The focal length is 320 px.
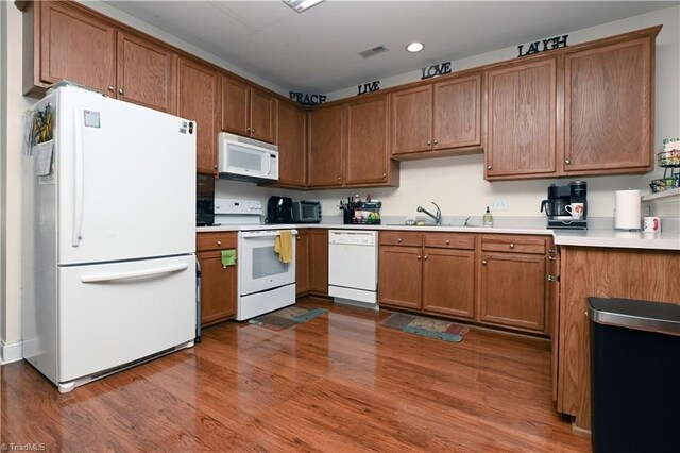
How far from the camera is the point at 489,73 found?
9.83ft

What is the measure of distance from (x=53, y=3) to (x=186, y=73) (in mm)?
900

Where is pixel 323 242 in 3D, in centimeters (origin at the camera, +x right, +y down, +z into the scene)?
(-19, 19, 373)

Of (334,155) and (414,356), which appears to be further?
(334,155)

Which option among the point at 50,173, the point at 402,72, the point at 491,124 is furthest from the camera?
the point at 402,72

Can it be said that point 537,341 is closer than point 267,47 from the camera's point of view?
Yes

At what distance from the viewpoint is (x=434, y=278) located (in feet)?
9.99

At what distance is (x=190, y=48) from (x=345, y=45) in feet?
4.94

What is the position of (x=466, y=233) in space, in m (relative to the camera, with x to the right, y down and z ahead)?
(1.13, 0.06, 2.88)

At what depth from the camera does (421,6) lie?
2.53 m

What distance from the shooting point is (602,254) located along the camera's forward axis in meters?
1.40

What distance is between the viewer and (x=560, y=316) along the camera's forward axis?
1499 mm

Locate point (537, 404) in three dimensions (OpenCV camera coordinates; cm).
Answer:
(103, 93, 169)

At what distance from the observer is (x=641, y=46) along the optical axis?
7.96 ft

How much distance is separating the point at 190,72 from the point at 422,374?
3034 mm

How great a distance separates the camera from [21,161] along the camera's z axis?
7.05 feet

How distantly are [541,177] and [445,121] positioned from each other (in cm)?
102

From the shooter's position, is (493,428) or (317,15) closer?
(493,428)

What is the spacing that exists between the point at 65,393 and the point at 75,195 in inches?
42.7

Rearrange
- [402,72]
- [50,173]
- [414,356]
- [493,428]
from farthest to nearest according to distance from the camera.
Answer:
[402,72] → [414,356] → [50,173] → [493,428]

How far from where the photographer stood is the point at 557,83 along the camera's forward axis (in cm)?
272

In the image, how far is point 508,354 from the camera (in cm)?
233

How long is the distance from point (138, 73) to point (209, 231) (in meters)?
1.32
